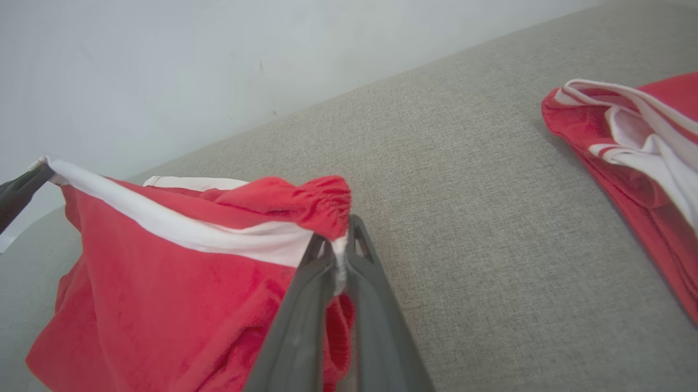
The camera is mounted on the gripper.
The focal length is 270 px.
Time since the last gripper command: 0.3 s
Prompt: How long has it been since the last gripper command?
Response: 0.3 s

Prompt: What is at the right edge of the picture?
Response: It is a bunched or folded piece of red and white fabric.

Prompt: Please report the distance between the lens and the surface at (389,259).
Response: The camera is 15.7 centimeters from the surface at (389,259).

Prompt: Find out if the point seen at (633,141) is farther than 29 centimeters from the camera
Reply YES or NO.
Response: NO

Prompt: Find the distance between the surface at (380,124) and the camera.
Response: I'd say 23.1 centimeters.

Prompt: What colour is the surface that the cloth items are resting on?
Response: The surface is grey.

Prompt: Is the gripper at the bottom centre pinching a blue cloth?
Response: No, the cloth at the gripper is red with a white band.

